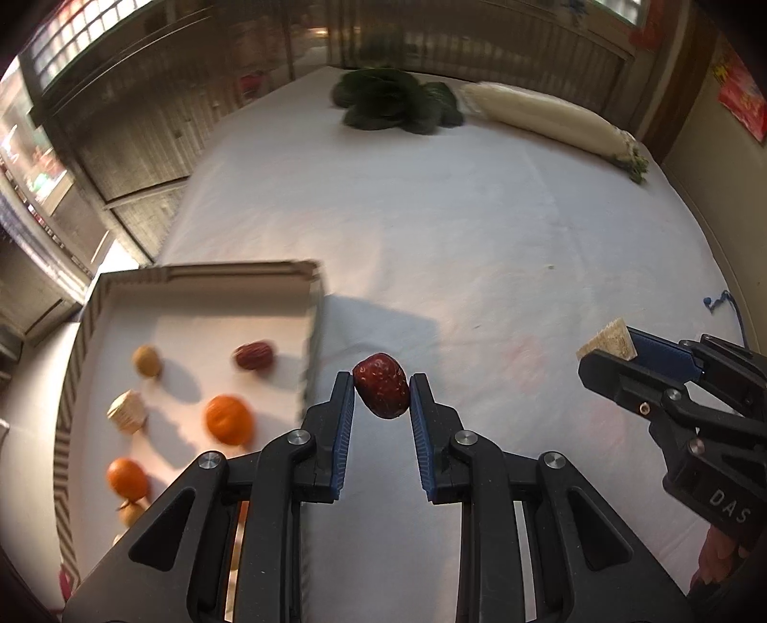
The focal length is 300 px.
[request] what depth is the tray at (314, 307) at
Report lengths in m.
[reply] approximately 0.165 metres
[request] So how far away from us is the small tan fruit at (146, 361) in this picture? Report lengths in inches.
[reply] approximately 6.4 inches
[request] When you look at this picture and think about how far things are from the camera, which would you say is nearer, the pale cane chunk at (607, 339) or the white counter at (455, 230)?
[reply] the pale cane chunk
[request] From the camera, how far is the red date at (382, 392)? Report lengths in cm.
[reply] approximately 11.3 centimetres
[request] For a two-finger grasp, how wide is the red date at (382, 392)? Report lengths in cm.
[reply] approximately 2.0 centimetres
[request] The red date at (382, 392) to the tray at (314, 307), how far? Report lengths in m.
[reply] approximately 0.073 metres
